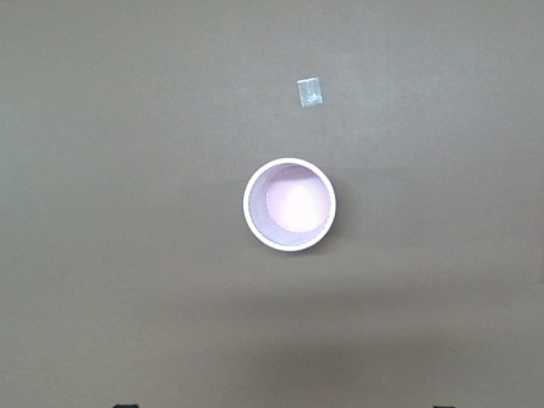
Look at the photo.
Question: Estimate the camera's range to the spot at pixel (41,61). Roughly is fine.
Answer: 60 cm

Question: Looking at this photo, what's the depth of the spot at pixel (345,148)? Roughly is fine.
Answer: 56 cm

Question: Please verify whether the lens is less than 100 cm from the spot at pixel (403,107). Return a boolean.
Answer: true

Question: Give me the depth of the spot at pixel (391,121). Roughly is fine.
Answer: 55 cm

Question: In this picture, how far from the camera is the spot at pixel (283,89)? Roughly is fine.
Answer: 56 cm

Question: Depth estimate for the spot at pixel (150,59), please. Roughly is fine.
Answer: 58 cm

